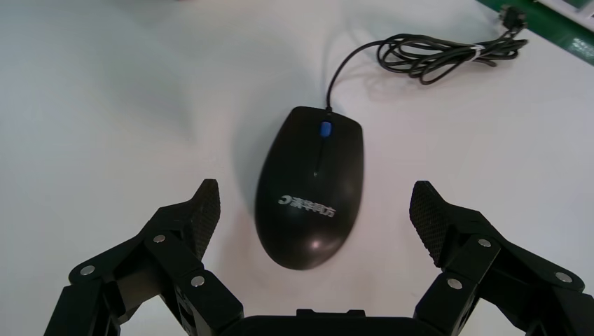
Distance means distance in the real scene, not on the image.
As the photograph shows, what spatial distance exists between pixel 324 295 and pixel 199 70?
0.626 feet

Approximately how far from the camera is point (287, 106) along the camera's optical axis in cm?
23.8

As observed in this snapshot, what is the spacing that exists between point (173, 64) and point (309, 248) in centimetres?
18.1

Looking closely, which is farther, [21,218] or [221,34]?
[221,34]

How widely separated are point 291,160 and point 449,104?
0.159m

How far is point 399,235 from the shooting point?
0.209 meters

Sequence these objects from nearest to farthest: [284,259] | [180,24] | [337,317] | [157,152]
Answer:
1. [337,317]
2. [284,259]
3. [157,152]
4. [180,24]

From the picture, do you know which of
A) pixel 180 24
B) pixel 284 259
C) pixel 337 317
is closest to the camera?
pixel 337 317

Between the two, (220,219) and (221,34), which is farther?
(221,34)

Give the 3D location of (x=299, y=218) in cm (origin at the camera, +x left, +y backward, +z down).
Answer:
(0.0, -16.5, 2.5)

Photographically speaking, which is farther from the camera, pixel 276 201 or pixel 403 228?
pixel 403 228

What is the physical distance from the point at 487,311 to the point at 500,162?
113 millimetres

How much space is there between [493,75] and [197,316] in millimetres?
307

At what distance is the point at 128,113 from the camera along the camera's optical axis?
0.714 feet

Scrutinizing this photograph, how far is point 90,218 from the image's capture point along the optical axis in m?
0.185

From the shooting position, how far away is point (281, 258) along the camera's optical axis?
169 millimetres

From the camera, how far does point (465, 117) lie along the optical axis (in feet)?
0.828

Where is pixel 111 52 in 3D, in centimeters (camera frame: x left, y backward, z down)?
(14.7, -23.6, -9.3)

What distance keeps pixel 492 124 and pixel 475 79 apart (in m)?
0.046

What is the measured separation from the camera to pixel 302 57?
0.260m

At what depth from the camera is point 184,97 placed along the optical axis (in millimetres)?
229

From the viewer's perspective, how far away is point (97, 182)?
195 millimetres

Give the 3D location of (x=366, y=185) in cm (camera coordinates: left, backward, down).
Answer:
(-4.9, -22.0, 1.0)
